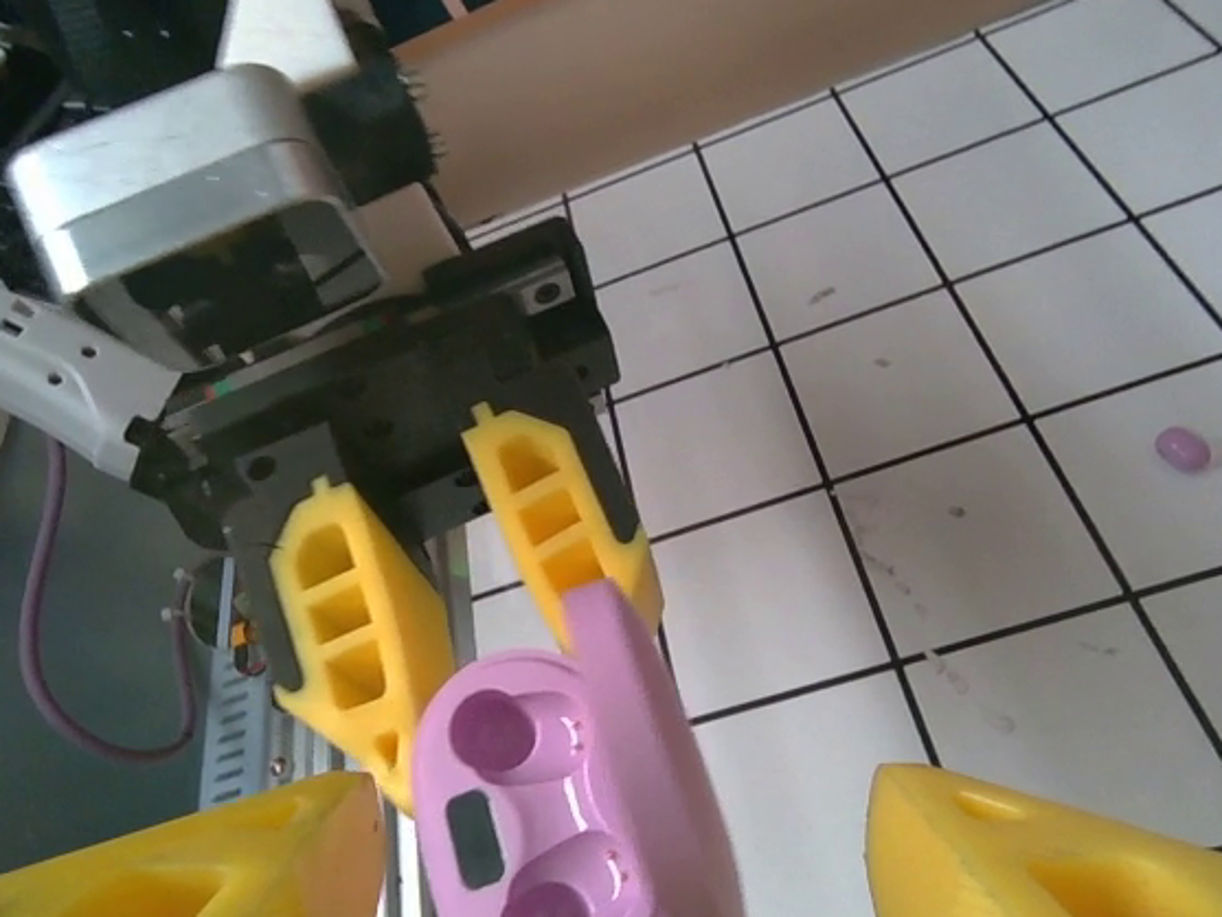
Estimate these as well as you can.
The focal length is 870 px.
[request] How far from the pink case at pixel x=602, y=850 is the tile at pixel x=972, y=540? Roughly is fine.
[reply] 31 cm
